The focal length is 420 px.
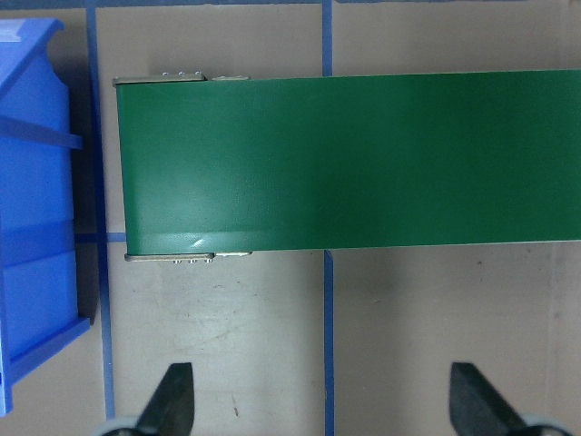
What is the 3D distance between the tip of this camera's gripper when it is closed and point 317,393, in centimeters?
32.3

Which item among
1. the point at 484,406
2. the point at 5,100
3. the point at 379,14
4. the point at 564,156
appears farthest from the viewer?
the point at 379,14

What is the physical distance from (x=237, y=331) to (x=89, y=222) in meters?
0.193

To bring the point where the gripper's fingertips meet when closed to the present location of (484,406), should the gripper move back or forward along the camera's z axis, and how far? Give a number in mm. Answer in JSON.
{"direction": "back", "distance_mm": 41}

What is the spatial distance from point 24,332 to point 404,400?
0.375 m

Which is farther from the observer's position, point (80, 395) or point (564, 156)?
point (80, 395)

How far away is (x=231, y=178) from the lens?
36.8cm

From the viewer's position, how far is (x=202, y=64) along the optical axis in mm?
427

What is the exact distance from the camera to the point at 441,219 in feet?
1.216

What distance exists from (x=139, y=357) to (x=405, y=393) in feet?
0.949

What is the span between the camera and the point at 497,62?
428 millimetres

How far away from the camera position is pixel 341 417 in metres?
0.458

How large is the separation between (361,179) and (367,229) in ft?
0.145

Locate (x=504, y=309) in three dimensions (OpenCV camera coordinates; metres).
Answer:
(0.225, 0.095, 0.449)

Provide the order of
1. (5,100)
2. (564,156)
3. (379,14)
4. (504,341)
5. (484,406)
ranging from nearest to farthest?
(484,406)
(5,100)
(564,156)
(379,14)
(504,341)

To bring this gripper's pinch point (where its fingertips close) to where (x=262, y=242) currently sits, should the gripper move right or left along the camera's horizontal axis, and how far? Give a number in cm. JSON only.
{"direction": "left", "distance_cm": 3.9}

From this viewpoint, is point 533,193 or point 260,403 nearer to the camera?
point 533,193

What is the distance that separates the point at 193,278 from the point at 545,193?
34.6 centimetres

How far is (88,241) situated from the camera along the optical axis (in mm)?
441

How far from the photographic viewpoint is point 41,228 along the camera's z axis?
1.227ft

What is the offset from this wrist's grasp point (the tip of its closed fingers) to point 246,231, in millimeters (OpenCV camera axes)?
(-53, -47, 210)

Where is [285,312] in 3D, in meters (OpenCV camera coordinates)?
(-0.008, 0.099, 0.448)

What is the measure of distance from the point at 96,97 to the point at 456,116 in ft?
1.147

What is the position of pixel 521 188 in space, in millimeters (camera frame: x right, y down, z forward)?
(201, -28, 371)

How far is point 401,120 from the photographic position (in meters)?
0.365

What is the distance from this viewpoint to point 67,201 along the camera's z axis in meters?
0.419
